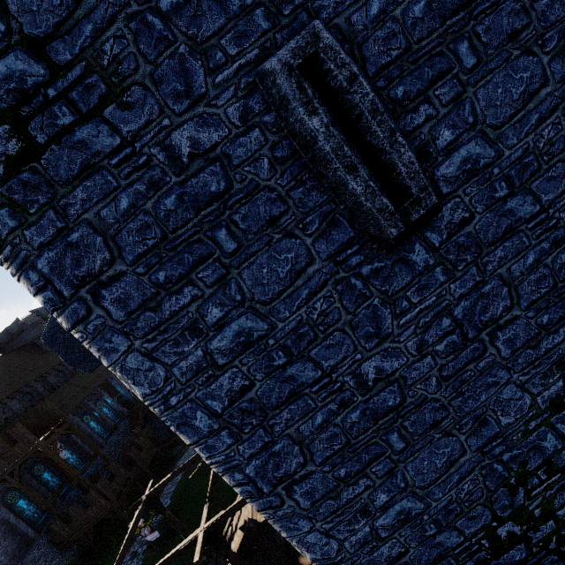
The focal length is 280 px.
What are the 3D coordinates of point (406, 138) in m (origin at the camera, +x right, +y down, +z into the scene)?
(1.47, -1.71, 3.34)

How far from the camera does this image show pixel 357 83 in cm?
298

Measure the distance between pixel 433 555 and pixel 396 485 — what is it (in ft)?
4.74

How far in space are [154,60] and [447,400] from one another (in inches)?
216

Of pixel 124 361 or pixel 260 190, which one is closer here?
pixel 260 190

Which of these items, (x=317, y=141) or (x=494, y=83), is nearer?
(x=317, y=141)

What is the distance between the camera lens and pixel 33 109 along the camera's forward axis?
9.71 feet

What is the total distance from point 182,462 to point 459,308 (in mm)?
36370

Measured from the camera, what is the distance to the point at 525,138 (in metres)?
3.46

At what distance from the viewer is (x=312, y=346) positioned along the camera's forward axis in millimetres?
3637

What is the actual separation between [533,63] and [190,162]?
4.19m

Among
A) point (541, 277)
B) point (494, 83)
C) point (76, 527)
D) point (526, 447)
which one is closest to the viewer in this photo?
point (494, 83)

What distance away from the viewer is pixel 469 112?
3357 mm

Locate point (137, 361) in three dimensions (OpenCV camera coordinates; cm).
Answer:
(-178, 97, 346)

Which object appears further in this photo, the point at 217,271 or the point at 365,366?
the point at 365,366

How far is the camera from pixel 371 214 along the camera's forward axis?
3.25 meters

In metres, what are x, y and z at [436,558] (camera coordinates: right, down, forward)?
(2.37, 4.24, 4.34)

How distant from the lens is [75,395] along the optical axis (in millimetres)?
36625

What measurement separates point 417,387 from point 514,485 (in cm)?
235

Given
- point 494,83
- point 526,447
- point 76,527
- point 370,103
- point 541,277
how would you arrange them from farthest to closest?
point 76,527, point 526,447, point 541,277, point 494,83, point 370,103

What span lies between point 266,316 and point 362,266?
136 centimetres

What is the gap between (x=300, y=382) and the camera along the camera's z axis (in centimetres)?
370

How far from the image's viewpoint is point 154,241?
327 centimetres
